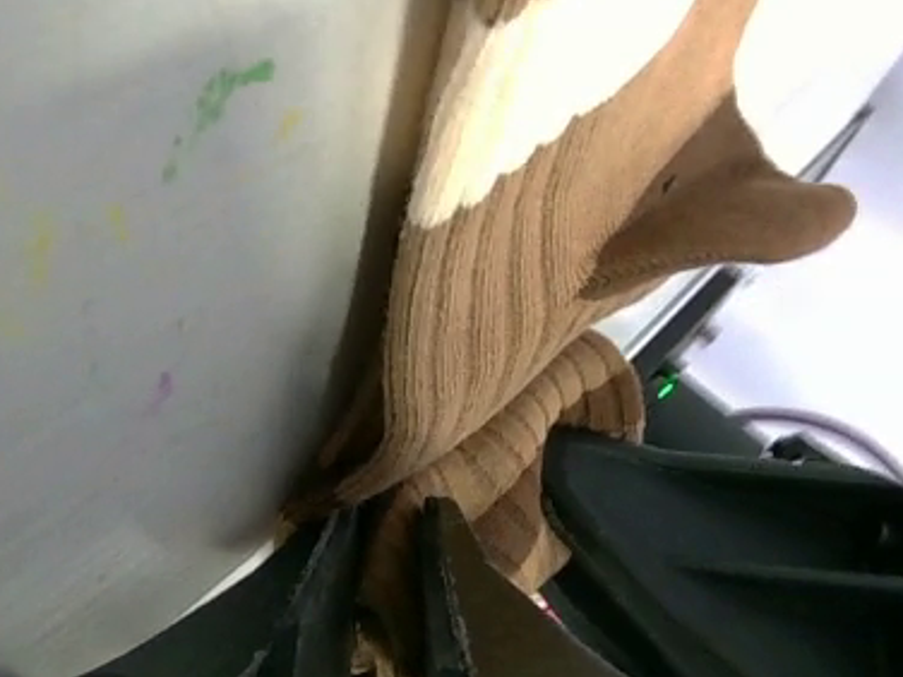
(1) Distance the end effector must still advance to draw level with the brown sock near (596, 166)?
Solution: about 2.7 centimetres
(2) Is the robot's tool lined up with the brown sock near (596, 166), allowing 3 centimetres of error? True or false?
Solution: false
